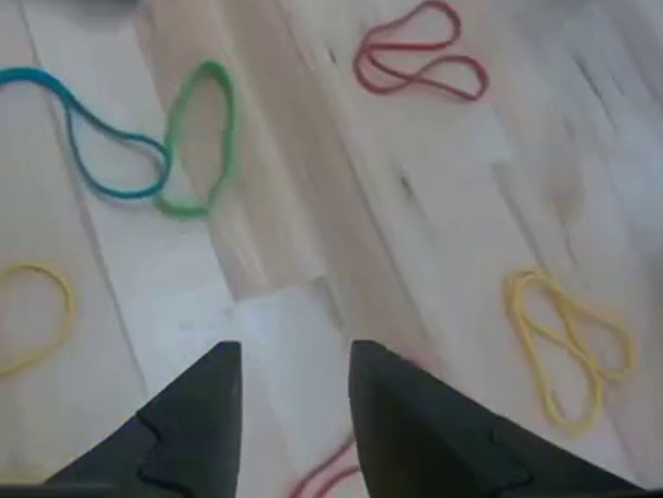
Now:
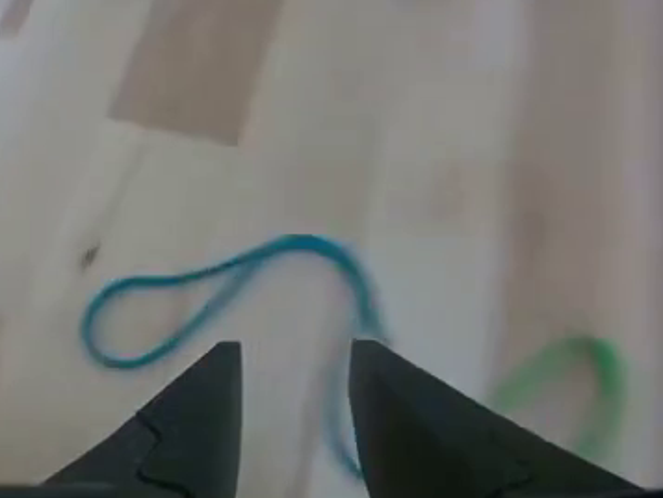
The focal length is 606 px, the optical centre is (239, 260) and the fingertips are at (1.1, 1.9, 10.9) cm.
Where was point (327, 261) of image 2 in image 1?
[29, 82]
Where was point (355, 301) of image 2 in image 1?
[61, 102]
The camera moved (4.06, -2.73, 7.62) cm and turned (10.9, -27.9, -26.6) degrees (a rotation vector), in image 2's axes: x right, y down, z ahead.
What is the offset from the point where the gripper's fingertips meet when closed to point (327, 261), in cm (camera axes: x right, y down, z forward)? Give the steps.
In image 1: (29, 82)
Lens distortion: small
Corrected for the turn = (29, 82) rotated by (-10.9, 27.9, 26.6) degrees = (395, 199)
Parallax in x = 395 - 327 = 68 px
Pixels from centre = 395 - 239 = 156 px
Depth = (focal length × move right - pixels from centre × move ahead) / parallax = (606 × 4.06 - 156 × 7.62) / 68 = (2460.36 - 1188.72) / 68 = 1271.64 / 68 = 18.7 cm
Right of the camera = (x - centre x) × depth / focal length = (327 - 239) × 18.7 / 606 = 2.7 cm
Down from the camera = (y - centre y) × depth / focal length = (261 - 260) × 18.7 / 606 = 0.0 cm
From the fingertips = (right, down, depth) - fingertips = (2.7, 0.0, 18.7) - (1.1, 1.9, 10.9) = (1.6, -1.9, 7.8) cm
Between the fingers? no
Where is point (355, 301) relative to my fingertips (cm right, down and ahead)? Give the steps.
In image 1: (61, 102)
Lens distortion: small
Corrected for the turn = (61, 102) rotated by (-10.9, 27.9, 26.6) degrees = (415, 226)
Parallax in y = 226 - 301 = -75 px
Pixels from centre = 226 - 260 = -34 px
Depth = (focal length × move down - pixels from centre × move ahead) / parallax = (606 × (-2.73) - (-34) × 7.62) / (-75) = (-1654.38 - (-259.08)) / (-75) = -1395.3 / (-75) = 18.6 cm
Right of the camera = (x - centre x) × depth / focal length = (355 - 239) × 18.6 / 606 = 3.6 cm
Down from the camera = (y - centre y) × depth / focal length = (301 - 260) × 18.6 / 606 = 1.3 cm
From the fingertips = (right, down, depth) - fingertips = (3.6, 1.3, 18.6) - (1.1, 1.9, 10.9) = (2.5, -0.6, 7.7) cm
Between the fingers? no
